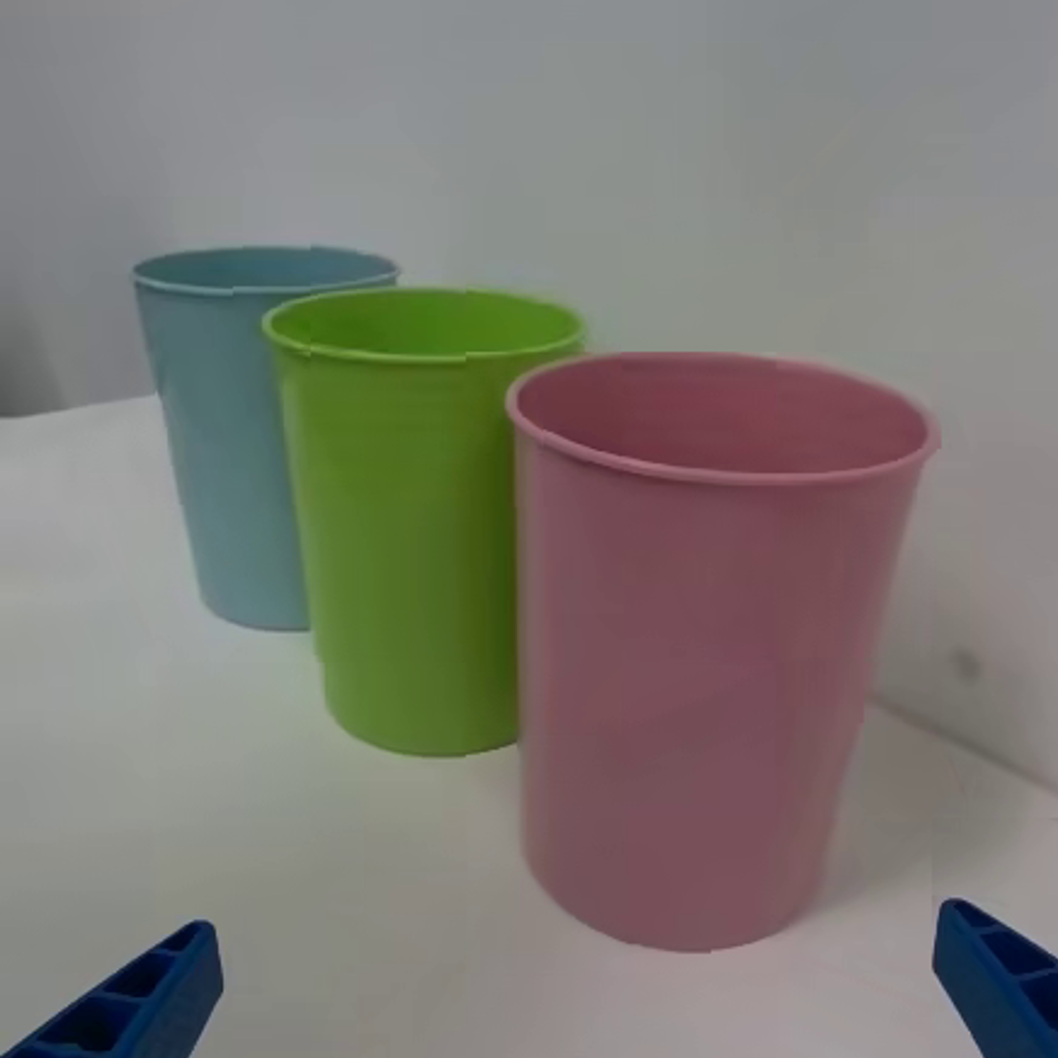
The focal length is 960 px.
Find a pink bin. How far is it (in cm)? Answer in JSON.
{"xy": [719, 663], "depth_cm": 34.1}
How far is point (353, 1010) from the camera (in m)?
0.39
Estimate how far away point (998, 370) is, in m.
0.47
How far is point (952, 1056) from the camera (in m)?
0.38
